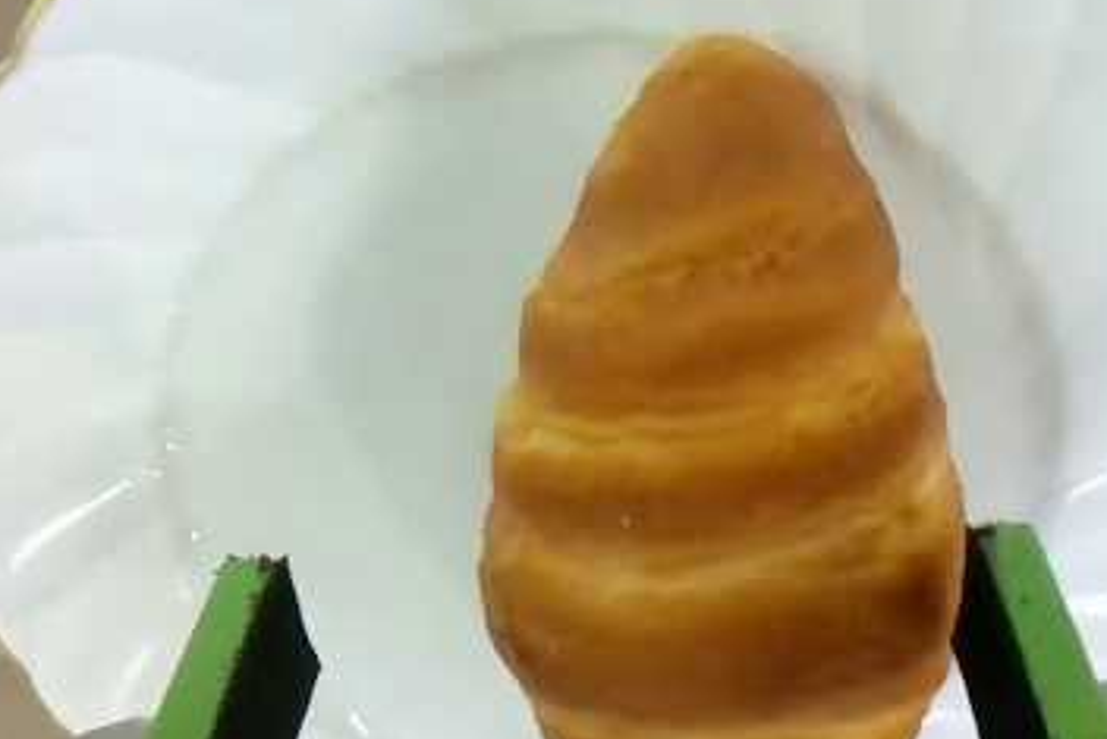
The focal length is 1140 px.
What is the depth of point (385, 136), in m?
0.155
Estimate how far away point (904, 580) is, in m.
0.136
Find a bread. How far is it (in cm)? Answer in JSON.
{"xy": [721, 460], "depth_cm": 13.6}
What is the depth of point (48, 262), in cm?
15.8
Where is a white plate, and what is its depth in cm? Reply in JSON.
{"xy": [215, 174], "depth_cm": 15.5}
